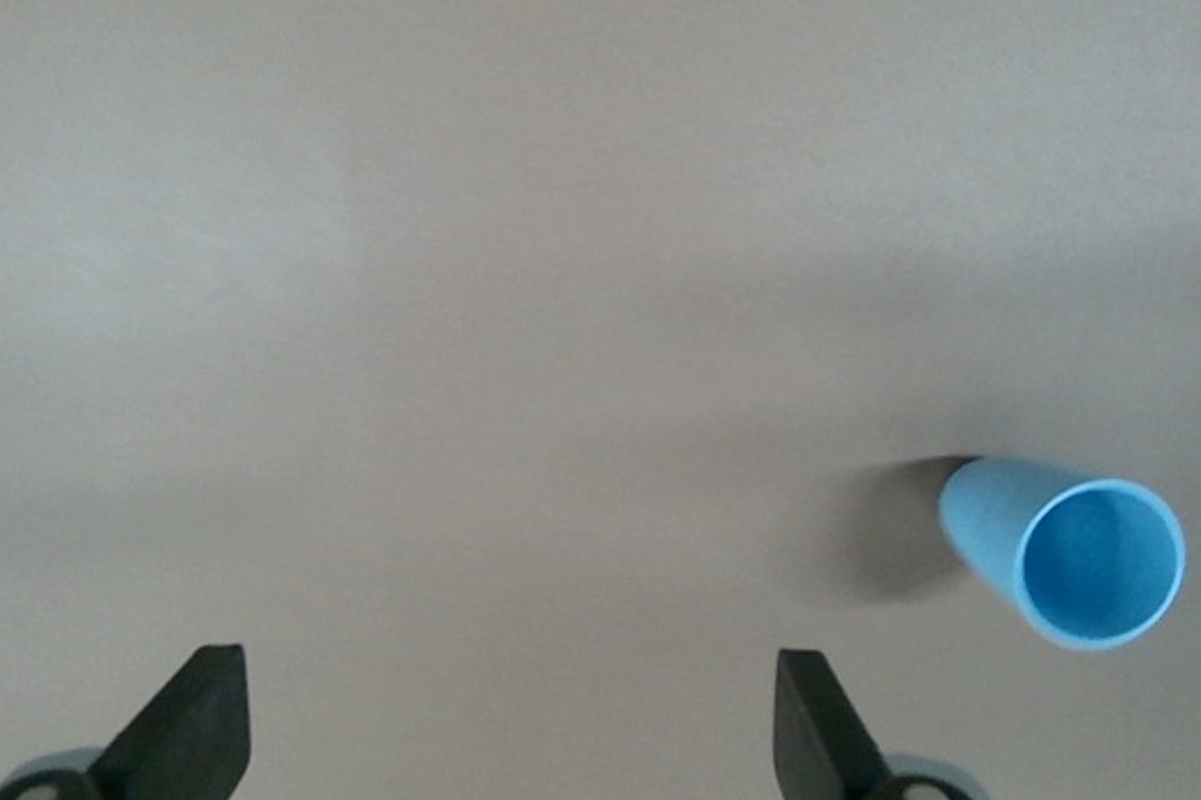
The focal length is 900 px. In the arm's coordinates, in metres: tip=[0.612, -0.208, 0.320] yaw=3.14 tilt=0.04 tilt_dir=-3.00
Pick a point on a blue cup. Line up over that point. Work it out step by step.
Blue cup: pixel (1077, 549)
Spot straight below the gripper: (523, 431)
Gap right in the image ≈ 0.290 m
Gap up in the image ≈ -0.067 m
Image right, in the arm's axes = (cos(yaw), sin(yaw)) = (cos(3.14), sin(3.14)) = (-1.000, 0.002)
Image up, in the arm's axes = (-sin(yaw), cos(yaw)) = (-0.002, -1.000)
Move = gap right × image right + gap up × image up = 0.290 × (-1.000, 0.002) + (-0.067) × (-0.002, -1.000) = (-0.290, 0.068) m
New position = tip + move = (0.612, -0.208) + (-0.290, 0.068) = (0.322, -0.140) m
Distance to move = √((-0.290)² + 0.068²) = 0.298 m
Lined up before the move (within 0.02 m)? 0.298 ≥ 0.02, so no
